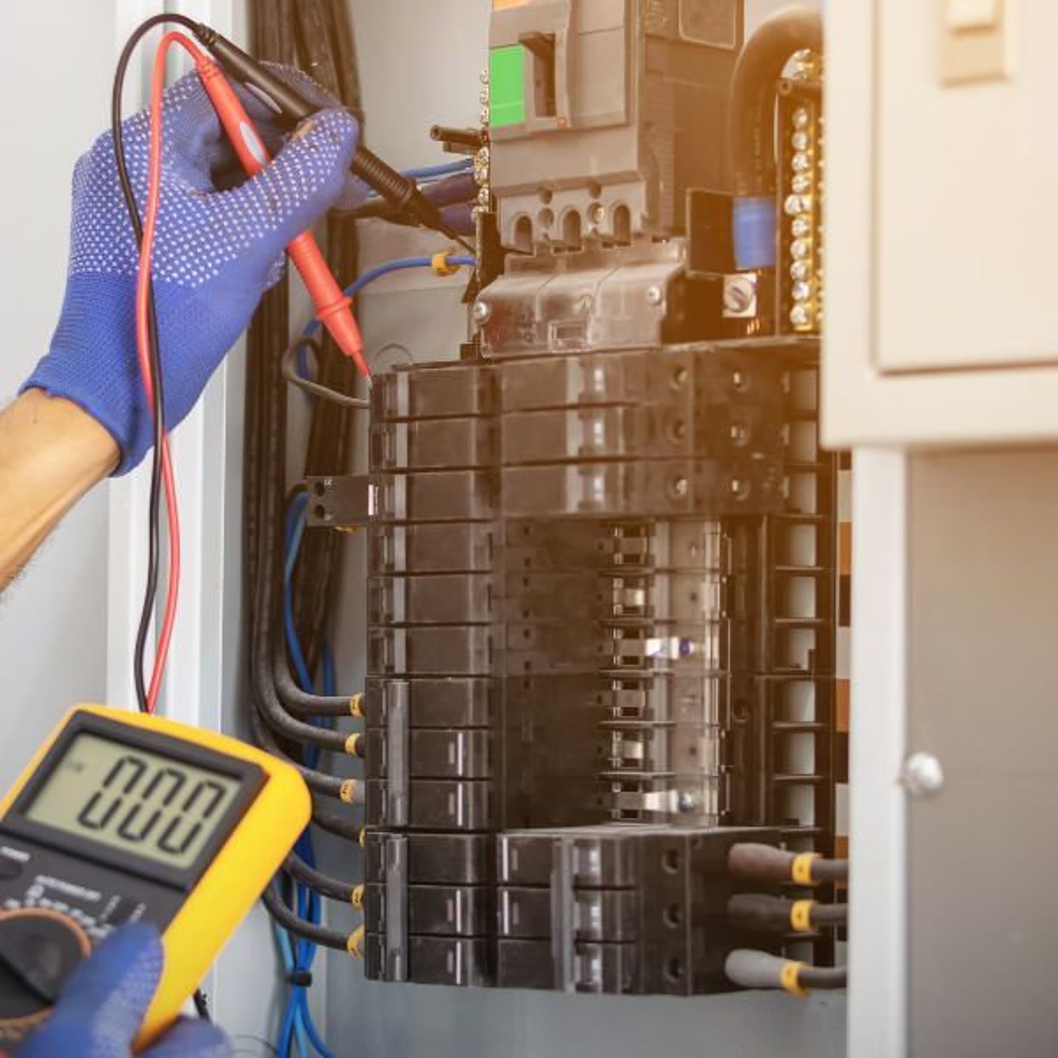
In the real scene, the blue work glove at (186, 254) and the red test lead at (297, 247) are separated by 63 mm, point to point.
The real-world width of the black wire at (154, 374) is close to 3 mm.
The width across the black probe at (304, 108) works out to 12 mm.
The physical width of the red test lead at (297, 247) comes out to 10 mm.
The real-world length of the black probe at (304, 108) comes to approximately 138 mm.
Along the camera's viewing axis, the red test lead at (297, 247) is 1026 mm out.
